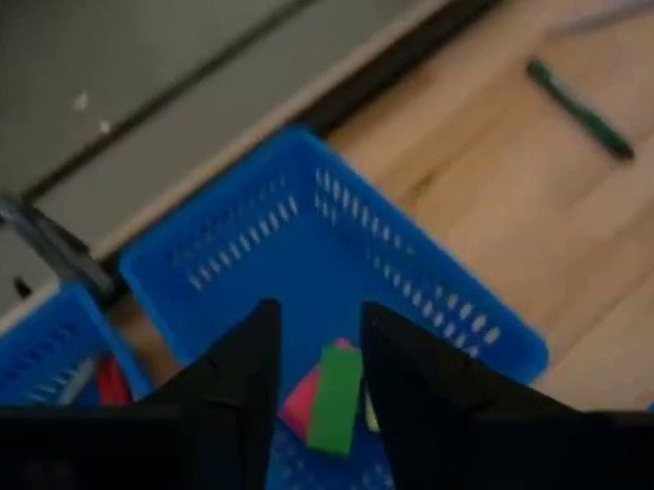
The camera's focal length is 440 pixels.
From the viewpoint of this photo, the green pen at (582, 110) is 26.2 centimetres away.
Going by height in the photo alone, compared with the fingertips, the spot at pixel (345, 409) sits lower.
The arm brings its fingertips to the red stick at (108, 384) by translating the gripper 10.4 centimetres to the left, 8.9 centimetres down and 9.4 centimetres forward.
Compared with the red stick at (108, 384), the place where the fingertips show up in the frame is higher.
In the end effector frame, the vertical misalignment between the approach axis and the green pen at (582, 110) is 4.4 centimetres up.
